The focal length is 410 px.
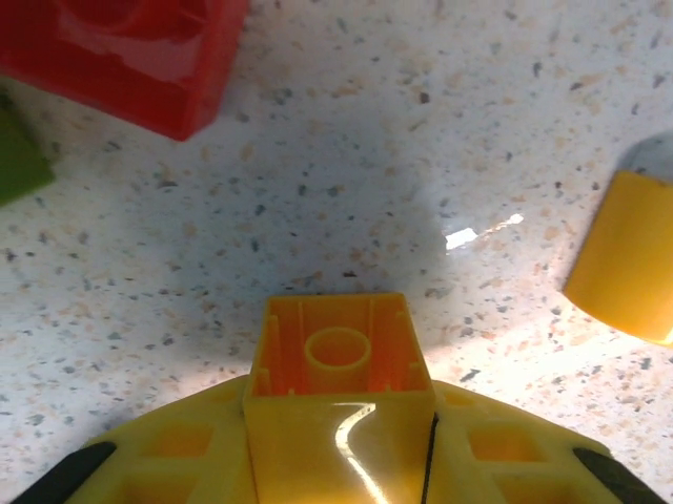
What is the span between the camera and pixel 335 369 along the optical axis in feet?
0.259

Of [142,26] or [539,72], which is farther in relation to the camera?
[539,72]

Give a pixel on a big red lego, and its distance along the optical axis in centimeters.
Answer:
(117, 54), 5.3 centimeters

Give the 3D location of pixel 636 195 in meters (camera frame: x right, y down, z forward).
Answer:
(0.062, -0.011, 0.083)

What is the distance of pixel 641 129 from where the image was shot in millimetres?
83

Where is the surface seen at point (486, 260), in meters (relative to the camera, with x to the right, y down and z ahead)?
(0.035, 0.002, 0.094)

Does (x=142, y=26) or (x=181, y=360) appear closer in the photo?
(x=142, y=26)

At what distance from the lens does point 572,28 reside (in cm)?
7.5

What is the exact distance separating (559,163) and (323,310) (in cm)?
5.9

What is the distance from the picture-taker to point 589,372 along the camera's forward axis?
11.0 centimetres

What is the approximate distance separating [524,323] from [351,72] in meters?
0.073

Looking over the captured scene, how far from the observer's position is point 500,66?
77 millimetres

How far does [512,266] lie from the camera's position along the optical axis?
0.313 ft

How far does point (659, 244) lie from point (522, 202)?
0.027 metres

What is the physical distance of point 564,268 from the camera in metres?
0.096

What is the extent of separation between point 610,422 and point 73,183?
15.3cm

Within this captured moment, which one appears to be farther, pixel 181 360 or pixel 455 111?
pixel 181 360

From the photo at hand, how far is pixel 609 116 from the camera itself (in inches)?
3.22
